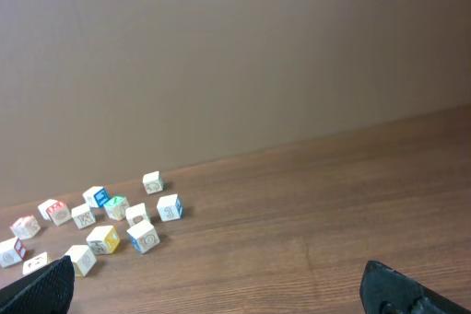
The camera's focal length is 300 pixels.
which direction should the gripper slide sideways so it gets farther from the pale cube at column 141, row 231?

right

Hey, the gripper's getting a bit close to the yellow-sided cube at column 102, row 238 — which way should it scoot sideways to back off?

right

